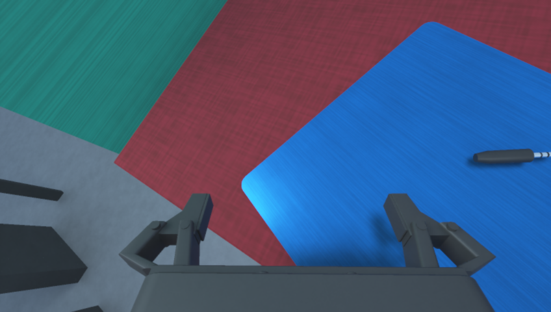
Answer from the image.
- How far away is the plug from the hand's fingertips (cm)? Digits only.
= 14.7
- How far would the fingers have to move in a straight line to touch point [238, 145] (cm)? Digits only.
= 11.2
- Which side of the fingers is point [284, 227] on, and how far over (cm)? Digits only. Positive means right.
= -0.6
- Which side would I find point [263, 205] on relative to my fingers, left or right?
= left
